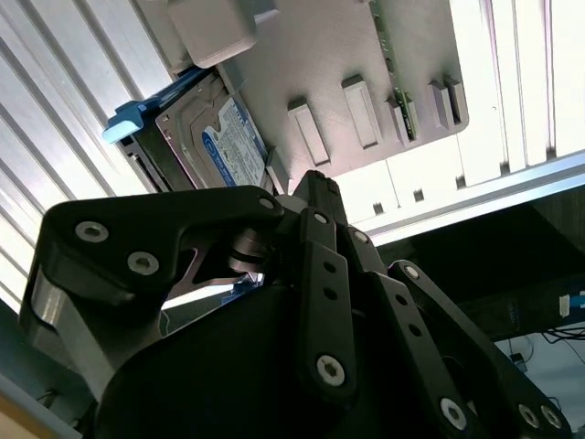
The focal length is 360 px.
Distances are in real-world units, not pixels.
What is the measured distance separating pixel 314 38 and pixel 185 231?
230 mm

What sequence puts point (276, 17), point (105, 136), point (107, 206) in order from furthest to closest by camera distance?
point (276, 17) → point (105, 136) → point (107, 206)

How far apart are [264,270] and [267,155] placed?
205 mm

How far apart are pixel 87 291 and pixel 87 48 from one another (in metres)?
0.286

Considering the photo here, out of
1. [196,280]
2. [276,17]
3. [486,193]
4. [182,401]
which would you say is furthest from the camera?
[486,193]

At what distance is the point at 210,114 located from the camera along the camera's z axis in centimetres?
21.5

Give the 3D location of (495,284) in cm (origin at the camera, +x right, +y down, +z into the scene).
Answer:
(57.0, 18.8, 100.3)

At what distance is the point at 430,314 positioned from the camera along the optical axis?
10.2 centimetres

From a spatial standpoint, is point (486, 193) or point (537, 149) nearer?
point (537, 149)

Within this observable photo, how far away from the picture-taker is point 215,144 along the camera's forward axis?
20.7 centimetres

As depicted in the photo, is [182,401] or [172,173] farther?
[172,173]

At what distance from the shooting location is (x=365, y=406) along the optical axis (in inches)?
2.66

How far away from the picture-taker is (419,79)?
0.282 meters

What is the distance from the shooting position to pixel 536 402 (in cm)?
8.0

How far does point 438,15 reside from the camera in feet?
0.850

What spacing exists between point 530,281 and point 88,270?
44.53 inches

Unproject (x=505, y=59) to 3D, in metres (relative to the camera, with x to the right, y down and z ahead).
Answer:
(0.166, -0.122, 0.278)

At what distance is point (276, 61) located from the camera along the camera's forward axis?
27.7cm

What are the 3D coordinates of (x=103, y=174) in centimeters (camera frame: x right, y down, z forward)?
(-17.9, -4.1, 34.2)

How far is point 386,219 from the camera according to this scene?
0.360m

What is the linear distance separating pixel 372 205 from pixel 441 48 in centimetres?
14.6

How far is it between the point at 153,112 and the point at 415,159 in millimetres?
238

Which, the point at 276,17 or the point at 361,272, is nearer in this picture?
the point at 361,272
